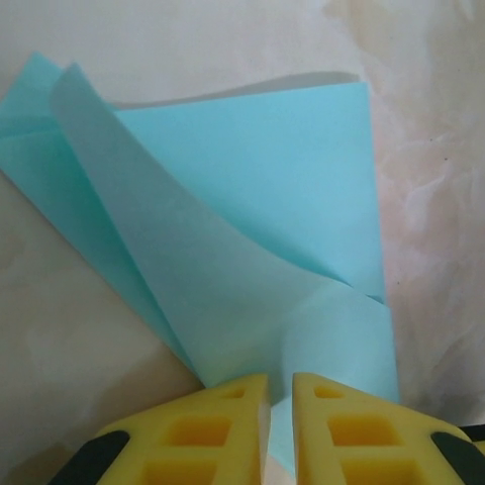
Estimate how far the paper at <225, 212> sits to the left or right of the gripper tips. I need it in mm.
Left by 11mm.
